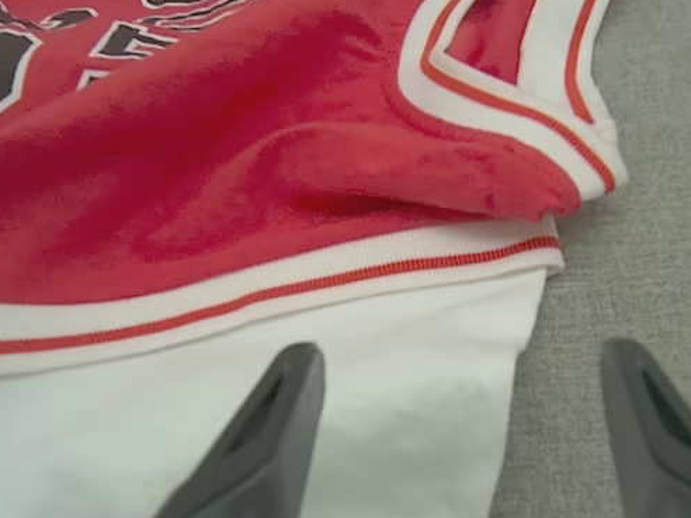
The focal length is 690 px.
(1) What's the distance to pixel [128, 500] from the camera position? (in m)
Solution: about 0.131 meters
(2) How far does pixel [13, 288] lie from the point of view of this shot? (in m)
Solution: about 0.166 meters
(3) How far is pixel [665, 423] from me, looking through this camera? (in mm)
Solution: about 86 millimeters
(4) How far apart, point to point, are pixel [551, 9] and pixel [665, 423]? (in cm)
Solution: about 17.6 centimeters
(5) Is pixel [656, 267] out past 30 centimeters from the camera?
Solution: no
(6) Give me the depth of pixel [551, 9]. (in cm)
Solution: about 22.6 centimeters
